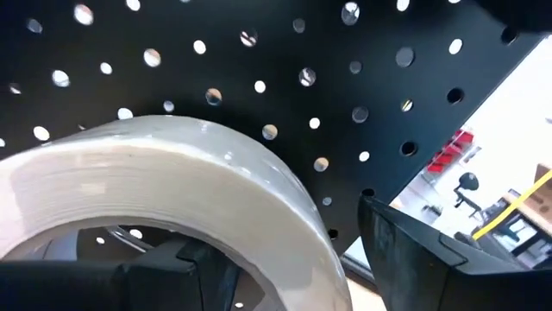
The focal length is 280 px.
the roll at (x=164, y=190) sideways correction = 4 cm left.
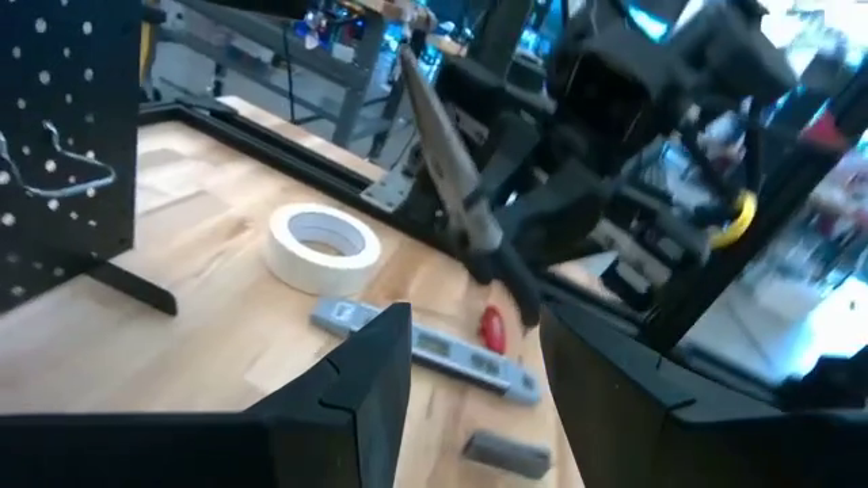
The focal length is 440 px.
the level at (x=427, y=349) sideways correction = 2 cm left.
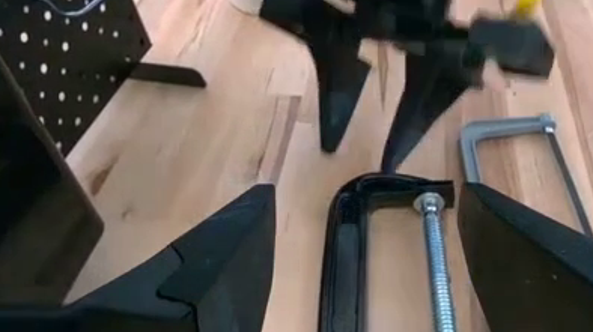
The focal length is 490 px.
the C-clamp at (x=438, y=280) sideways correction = 5 cm right.
